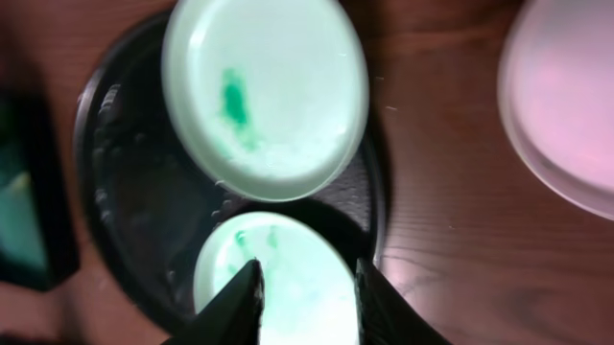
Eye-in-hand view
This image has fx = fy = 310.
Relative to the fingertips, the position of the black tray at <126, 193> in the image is higher.
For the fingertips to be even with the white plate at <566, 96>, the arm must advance 13.5 centimetres.
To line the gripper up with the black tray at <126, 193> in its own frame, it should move 21.1 centimetres to the left and 10.3 centimetres down.
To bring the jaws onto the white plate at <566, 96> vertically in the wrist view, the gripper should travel 3.2 centimetres up.
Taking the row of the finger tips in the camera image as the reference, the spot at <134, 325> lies below it.
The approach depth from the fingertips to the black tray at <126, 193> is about 24.7 centimetres.
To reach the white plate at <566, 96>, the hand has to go right.
